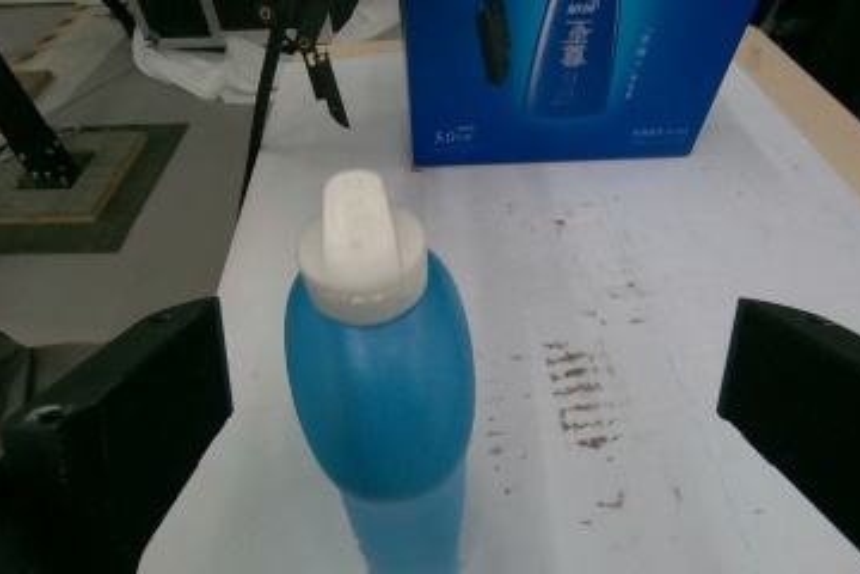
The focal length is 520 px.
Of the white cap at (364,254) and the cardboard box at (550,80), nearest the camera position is the white cap.
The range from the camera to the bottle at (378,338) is 13.1 centimeters.
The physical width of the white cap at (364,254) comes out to 3.1 centimeters.
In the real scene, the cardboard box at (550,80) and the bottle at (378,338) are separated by 33.7 centimeters, point to point.
